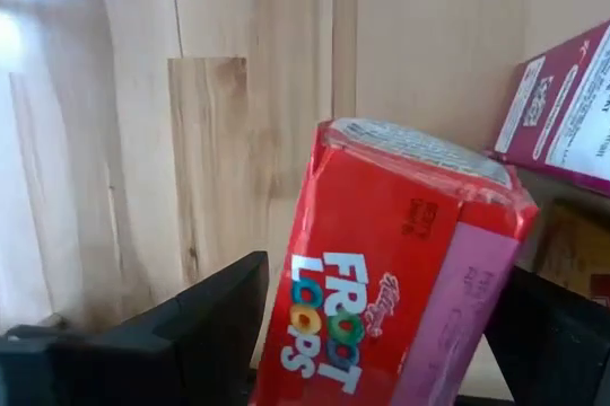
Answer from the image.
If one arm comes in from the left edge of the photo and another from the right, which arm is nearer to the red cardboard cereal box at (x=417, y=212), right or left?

right

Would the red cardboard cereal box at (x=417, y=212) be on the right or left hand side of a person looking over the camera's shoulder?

right

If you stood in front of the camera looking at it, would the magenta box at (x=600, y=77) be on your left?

yes

